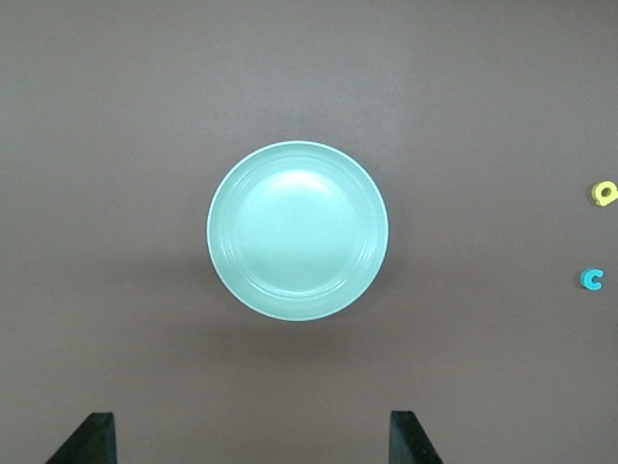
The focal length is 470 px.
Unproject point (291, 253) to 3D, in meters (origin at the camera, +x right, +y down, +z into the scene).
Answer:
(-0.021, 0.024, 0.532)

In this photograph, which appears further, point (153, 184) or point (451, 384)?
point (451, 384)

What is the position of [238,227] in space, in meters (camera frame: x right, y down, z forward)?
(-0.080, -0.005, 0.523)

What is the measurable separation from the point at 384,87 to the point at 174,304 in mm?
342

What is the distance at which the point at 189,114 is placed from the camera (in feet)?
1.680

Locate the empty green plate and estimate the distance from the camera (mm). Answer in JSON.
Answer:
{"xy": [297, 228], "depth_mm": 529}

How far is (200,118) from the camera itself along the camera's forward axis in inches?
20.20

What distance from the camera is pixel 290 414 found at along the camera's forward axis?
55.8cm

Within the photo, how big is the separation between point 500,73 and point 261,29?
266 mm

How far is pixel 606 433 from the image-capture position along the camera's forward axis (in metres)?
0.582

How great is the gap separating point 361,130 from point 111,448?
17.33 inches

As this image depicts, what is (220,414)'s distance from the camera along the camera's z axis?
1.819 ft

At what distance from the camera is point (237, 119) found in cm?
51.6

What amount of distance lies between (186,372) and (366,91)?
0.384 m

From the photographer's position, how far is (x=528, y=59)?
525 millimetres

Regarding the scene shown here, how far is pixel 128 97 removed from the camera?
0.506m
